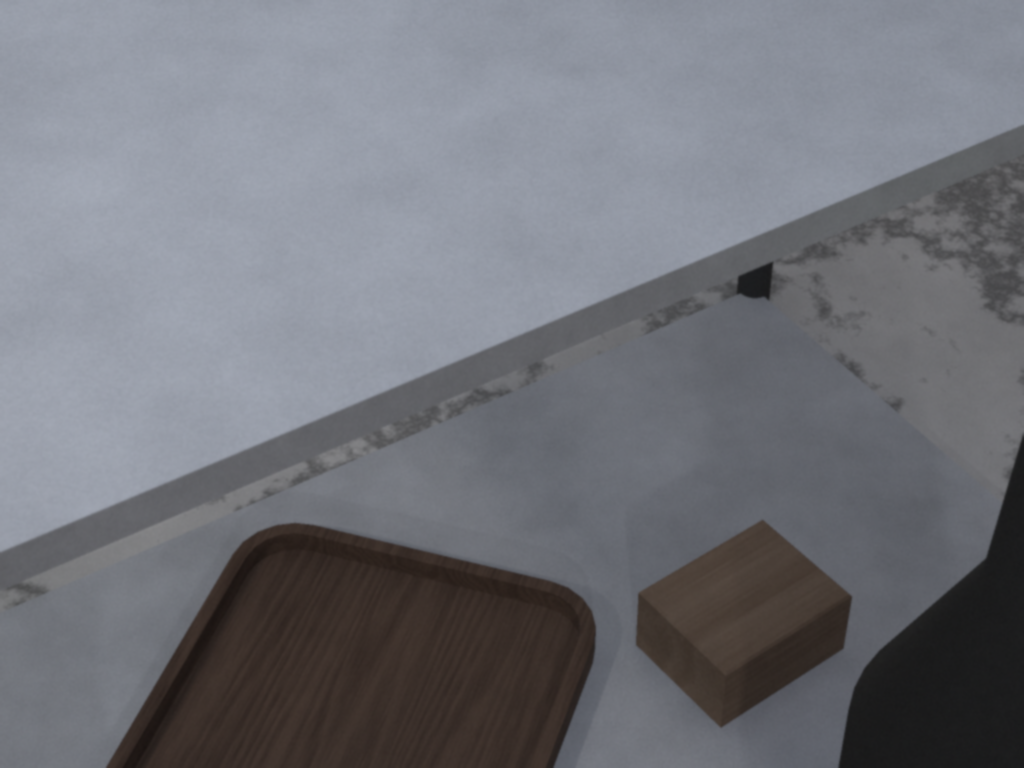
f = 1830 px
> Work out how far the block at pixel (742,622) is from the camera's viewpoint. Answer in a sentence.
It's about 63.2 centimeters away.
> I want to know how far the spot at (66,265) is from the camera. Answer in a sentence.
It's about 33.7 centimeters away.
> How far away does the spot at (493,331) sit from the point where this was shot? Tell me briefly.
Maybe 32.1 centimeters.
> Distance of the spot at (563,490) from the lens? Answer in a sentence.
I'd estimate 72.3 centimeters.
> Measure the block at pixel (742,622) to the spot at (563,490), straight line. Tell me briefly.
Straight line: 11.6 centimeters.
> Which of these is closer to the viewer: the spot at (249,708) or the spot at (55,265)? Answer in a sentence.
The spot at (55,265) sits closer.
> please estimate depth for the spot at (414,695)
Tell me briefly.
Estimated at 64.5 centimeters.
